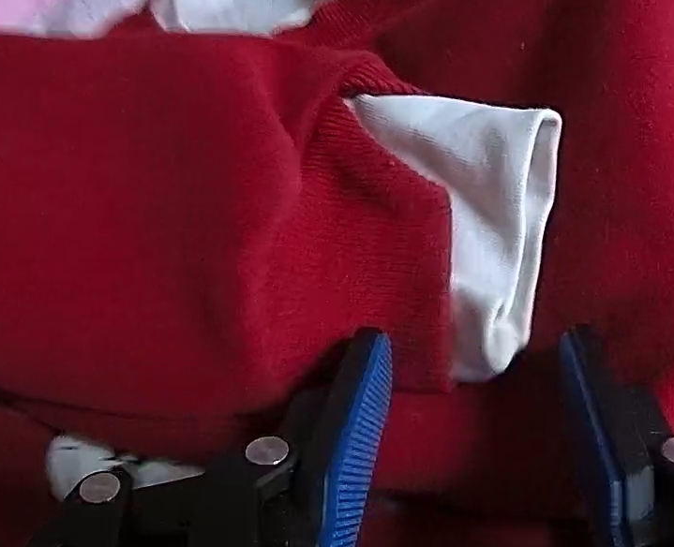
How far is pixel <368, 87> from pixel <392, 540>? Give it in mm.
109
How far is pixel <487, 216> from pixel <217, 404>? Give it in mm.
72
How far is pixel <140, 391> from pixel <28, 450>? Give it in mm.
65
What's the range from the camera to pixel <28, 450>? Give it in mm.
159
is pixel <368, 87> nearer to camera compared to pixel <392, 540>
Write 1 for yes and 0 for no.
0
